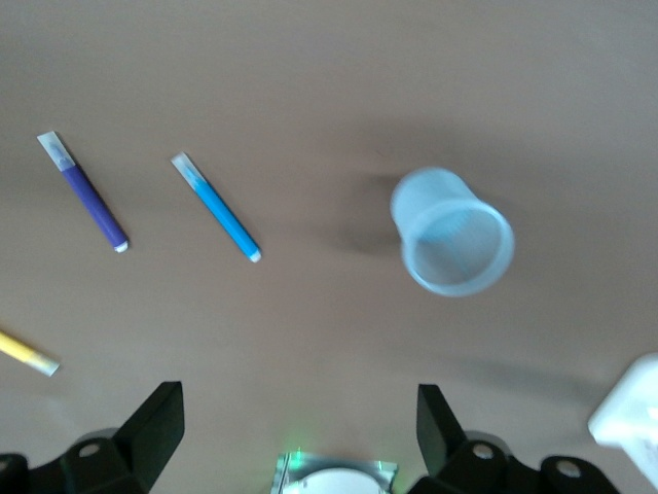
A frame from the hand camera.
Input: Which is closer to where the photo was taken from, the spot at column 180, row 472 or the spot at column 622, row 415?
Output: spot at column 622, row 415
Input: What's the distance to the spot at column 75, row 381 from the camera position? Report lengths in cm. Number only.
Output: 54.2
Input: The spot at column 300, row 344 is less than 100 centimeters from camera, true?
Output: Yes
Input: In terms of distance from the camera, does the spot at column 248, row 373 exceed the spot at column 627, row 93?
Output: Yes
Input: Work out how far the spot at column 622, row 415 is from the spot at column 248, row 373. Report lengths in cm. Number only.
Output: 53.1
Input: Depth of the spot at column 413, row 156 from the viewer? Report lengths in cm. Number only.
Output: 39.6
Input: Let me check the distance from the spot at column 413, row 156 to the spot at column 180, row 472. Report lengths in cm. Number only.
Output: 61.8
